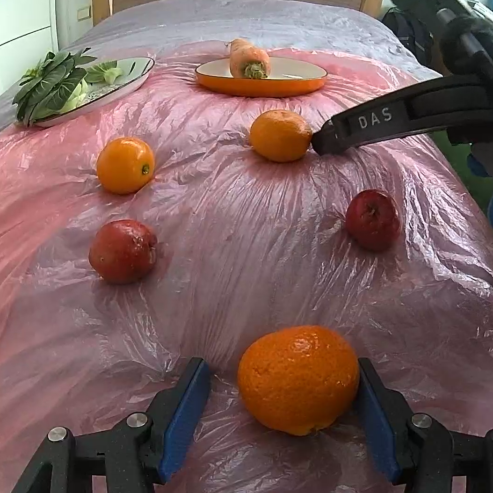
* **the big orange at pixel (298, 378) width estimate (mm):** 41
